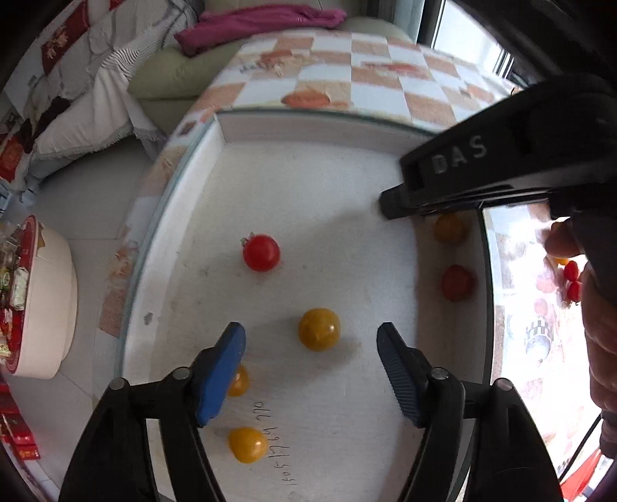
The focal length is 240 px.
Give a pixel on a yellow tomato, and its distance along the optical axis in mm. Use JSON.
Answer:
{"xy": [449, 228], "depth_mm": 140}

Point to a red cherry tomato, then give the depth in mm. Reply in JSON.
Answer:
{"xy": [261, 252], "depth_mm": 130}

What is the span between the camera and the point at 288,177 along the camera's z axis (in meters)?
0.171

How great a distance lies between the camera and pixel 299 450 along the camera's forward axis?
0.353ft

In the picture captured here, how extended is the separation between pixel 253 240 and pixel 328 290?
0.053m

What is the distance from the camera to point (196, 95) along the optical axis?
1.888 feet

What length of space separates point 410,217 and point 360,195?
0.039 m

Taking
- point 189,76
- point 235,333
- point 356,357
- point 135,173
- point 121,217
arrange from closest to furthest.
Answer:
point 235,333 → point 356,357 → point 189,76 → point 121,217 → point 135,173

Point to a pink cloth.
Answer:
[262,23]

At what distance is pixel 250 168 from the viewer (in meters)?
0.176

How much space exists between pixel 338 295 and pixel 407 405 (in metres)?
0.079

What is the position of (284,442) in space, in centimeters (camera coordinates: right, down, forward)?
(-1.5, 10.4, 11.0)

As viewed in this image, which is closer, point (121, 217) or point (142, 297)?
point (142, 297)

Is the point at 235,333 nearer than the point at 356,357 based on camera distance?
Yes

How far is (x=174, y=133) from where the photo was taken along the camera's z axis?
0.206 m

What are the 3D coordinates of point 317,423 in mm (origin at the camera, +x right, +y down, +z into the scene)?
(4, 91, 114)

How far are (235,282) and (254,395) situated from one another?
0.230 ft

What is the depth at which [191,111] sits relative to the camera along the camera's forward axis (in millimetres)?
219

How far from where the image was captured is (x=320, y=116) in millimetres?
160

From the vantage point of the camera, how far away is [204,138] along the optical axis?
0.155 metres

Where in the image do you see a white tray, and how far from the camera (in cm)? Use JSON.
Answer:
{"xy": [308, 128], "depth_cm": 17.1}
